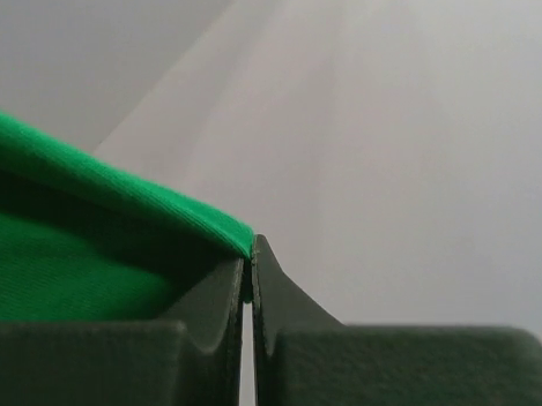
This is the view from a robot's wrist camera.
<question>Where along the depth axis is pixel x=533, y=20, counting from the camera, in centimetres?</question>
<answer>38.3 centimetres</answer>
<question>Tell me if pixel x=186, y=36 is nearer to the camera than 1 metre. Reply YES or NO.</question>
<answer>YES</answer>
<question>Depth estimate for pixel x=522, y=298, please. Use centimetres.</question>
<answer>30.6 centimetres</answer>
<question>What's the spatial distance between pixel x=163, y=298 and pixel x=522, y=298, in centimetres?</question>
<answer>25.4 centimetres</answer>
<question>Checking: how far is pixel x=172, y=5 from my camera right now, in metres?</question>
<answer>0.642 metres</answer>
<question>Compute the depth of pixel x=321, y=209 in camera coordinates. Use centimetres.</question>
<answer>42.6 centimetres</answer>
